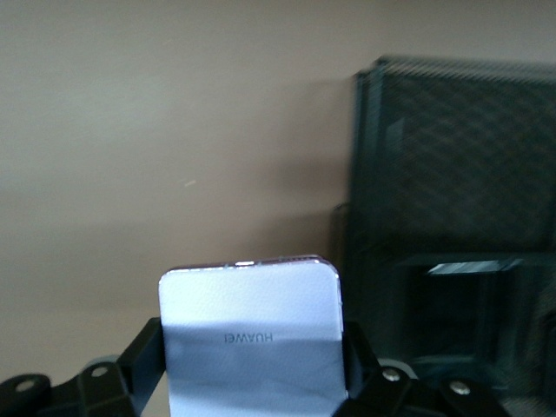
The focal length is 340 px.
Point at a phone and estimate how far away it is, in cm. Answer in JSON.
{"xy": [252, 327], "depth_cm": 13.6}
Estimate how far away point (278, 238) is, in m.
0.367
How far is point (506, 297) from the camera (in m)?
0.388
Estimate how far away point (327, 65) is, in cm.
33.0
